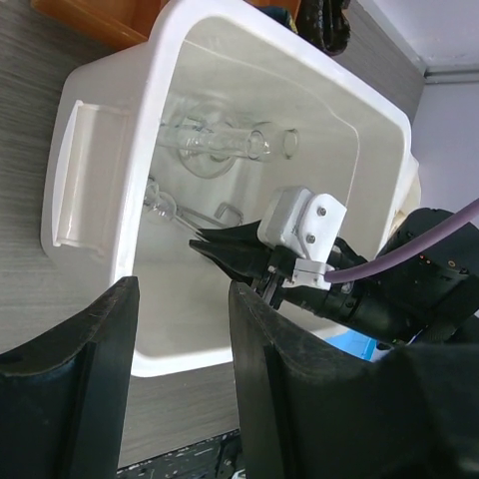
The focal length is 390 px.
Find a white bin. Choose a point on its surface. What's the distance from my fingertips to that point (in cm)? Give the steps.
Where the fingertips would meet: at (182, 285), depth ≈ 14.9 cm
White bin: at (215, 49), depth ≈ 26.2 cm
Forward = object depth - fingertip depth = 26.2 - 14.9 = 11.3 cm
Right of the fingertips ≈ 2.0 cm
Down from the fingertips ≈ -14.6 cm
Straight-line distance = √(forward² + right² + down²) = √(11.3² + 2.0² + (-14.6)²) = 18.6 cm
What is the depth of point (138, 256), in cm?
43.7
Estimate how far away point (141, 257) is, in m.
0.440
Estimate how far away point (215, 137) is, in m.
0.373
